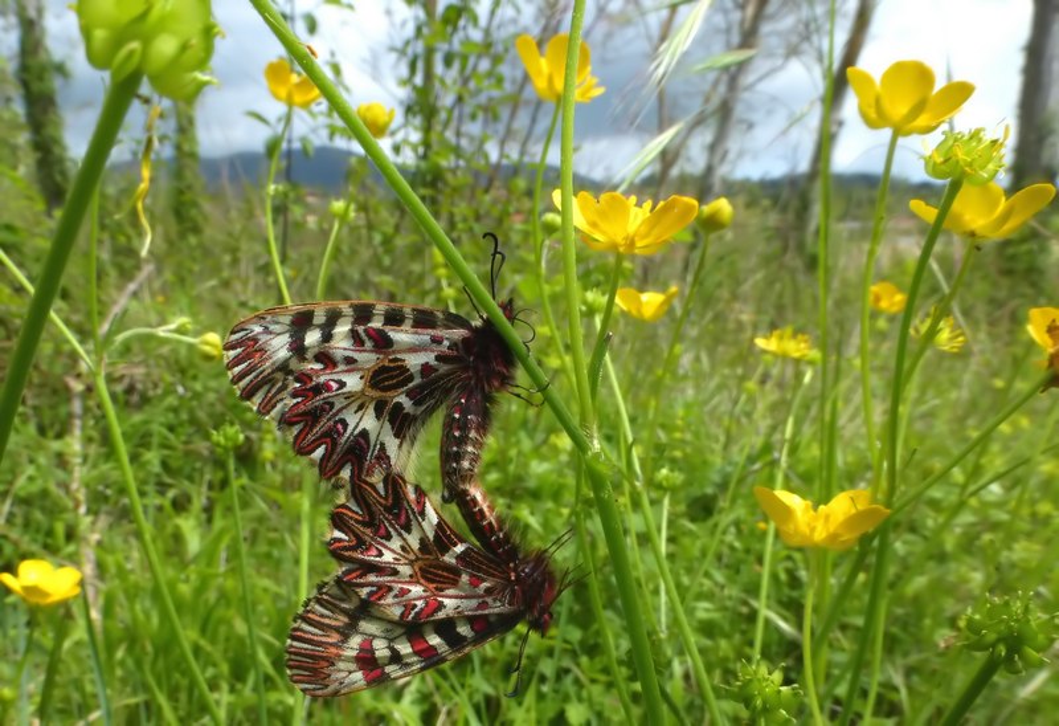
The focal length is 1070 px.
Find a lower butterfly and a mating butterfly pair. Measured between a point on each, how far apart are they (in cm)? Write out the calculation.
Lower butterfly: at (409, 591), depth ~ 9.5 cm
Mating butterfly pair: at (387, 516), depth ~ 9.8 cm
Difference in the image plane ~ 0.7 cm
Depth difference = 9.8 - 9.5 = 0.3 cm
Total distance = sqrt(difference in the image plane**2 + depth difference**2) = sqrt(0.7**2 + 0.3**2) = 0.8 cm
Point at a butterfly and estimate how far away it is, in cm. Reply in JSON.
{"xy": [375, 380], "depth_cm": 11.4}
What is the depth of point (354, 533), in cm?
9.7
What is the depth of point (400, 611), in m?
0.095
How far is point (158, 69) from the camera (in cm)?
5.1
